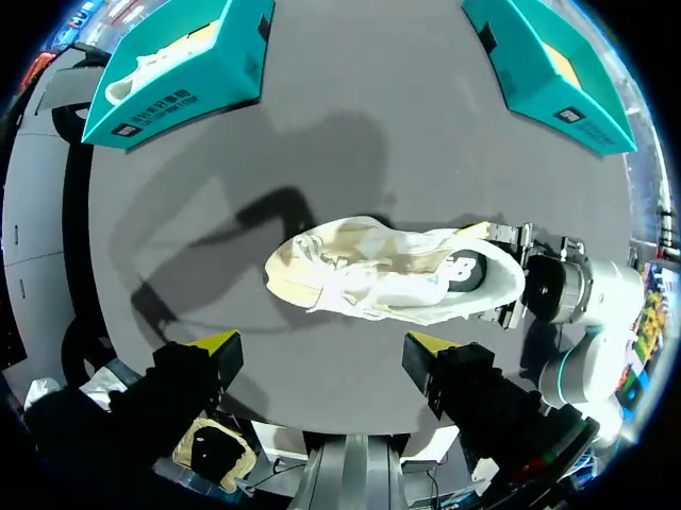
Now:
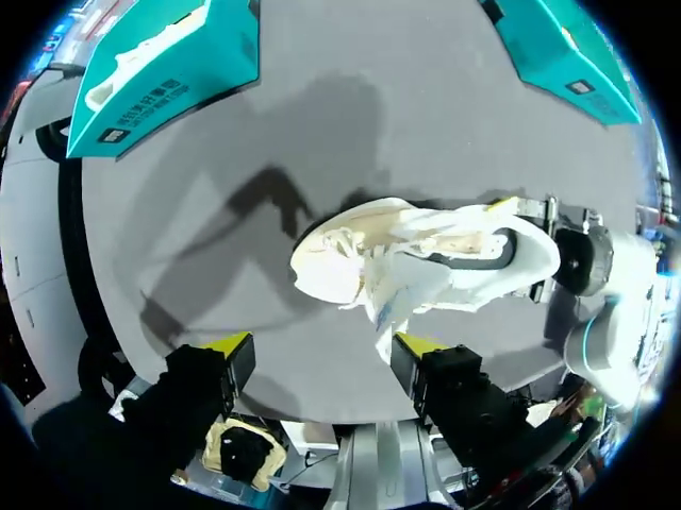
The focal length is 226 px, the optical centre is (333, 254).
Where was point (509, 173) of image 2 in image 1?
[487, 199]
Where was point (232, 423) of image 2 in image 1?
[207, 422]
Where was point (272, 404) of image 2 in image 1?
[245, 401]
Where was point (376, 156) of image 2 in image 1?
[355, 176]
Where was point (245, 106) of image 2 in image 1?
[248, 122]
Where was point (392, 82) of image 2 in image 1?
[379, 107]
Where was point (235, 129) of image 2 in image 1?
[235, 140]
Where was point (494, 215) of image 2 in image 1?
[461, 238]
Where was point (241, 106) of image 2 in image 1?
[244, 122]
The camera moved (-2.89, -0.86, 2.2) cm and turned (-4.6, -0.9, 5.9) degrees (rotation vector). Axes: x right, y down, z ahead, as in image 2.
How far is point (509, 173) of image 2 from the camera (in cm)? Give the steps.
Match in image 1: (487, 199)
Lens distortion: too large to triangulate
Depth by eye ~ 22.1 cm
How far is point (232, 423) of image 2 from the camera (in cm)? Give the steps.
Match in image 1: (207, 422)
Lens distortion: too large to triangulate
Depth by eye ~ 110.2 cm
